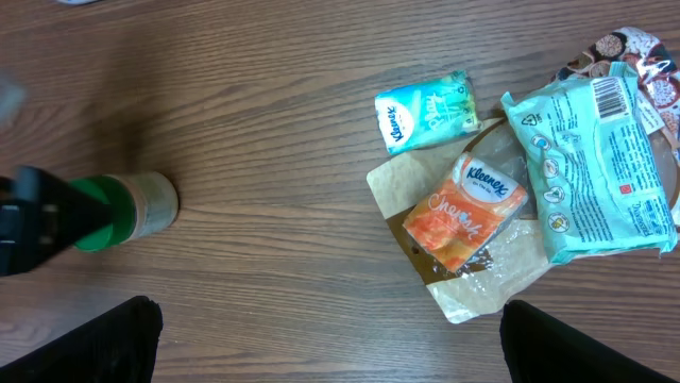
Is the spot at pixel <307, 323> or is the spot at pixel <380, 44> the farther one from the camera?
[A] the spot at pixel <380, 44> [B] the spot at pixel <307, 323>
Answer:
B
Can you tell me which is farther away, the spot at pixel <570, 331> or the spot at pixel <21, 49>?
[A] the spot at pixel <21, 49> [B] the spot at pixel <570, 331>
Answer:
A
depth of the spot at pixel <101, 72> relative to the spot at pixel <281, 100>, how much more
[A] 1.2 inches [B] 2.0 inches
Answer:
B
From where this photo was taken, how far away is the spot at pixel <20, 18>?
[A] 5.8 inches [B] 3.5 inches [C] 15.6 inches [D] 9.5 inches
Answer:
C
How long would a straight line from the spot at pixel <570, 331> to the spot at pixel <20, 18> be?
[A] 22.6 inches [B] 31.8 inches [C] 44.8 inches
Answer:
A
